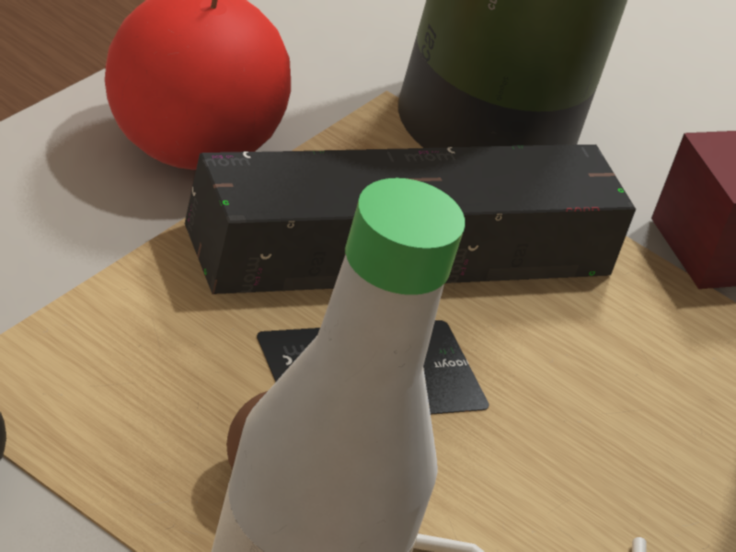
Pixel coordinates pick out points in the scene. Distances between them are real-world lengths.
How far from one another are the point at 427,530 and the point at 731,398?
17.2cm

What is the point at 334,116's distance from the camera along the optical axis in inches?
41.02

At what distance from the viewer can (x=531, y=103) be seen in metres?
1.004

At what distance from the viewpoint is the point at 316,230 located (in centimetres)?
91.6

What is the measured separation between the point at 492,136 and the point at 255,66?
0.425ft

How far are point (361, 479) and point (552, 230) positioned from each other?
338 millimetres

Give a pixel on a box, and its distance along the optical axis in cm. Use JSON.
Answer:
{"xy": [317, 192], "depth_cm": 92.5}

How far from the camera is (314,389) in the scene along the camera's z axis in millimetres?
638

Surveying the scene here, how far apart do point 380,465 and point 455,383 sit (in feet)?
0.897

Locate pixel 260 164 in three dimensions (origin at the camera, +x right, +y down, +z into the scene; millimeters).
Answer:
(-45, -47, 931)

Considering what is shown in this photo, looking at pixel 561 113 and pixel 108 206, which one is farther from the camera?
pixel 561 113

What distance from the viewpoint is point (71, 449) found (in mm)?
837

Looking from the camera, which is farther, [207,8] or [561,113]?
[561,113]

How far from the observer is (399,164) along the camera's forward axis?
95.3 centimetres

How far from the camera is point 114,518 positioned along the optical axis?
815mm

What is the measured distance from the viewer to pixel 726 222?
0.975 m

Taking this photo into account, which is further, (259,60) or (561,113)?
(561,113)

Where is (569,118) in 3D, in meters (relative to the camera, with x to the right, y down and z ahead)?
(0.092, -0.072, 1.021)
